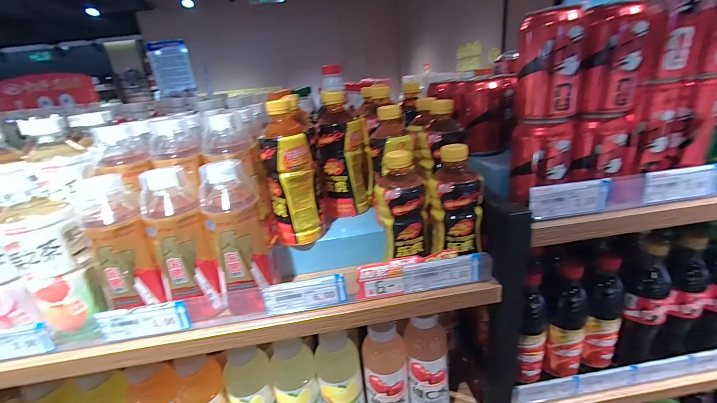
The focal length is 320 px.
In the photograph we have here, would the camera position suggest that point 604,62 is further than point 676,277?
No

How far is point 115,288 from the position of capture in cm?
37.1

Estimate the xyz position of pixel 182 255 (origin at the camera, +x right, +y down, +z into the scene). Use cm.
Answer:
(-20.5, 6.3, 37.2)

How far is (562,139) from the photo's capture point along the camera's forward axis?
36.0 cm

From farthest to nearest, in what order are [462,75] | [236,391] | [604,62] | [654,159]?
[462,75] → [236,391] → [654,159] → [604,62]

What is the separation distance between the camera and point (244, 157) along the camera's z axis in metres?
0.41

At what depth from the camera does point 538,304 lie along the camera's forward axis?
0.46 m

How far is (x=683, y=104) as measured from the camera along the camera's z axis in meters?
0.38

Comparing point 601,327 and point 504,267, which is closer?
point 504,267

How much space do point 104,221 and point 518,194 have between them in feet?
1.63

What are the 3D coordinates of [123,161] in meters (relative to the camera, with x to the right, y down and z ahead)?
(-0.311, -0.053, 0.421)

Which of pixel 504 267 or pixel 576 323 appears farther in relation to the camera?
pixel 576 323

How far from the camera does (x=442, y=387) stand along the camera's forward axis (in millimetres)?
486

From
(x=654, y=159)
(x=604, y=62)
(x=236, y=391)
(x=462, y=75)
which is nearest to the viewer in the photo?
(x=604, y=62)

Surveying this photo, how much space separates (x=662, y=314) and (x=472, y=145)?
14.99 inches

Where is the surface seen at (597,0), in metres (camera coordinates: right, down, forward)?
(0.472, -0.397, 0.628)

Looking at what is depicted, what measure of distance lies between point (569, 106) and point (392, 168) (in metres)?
0.20

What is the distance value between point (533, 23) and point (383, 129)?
0.20 metres

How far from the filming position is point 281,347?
0.46 metres

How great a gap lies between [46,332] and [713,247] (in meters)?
0.91

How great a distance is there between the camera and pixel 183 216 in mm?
362

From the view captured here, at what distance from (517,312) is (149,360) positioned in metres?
0.47

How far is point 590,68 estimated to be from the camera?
0.35 m
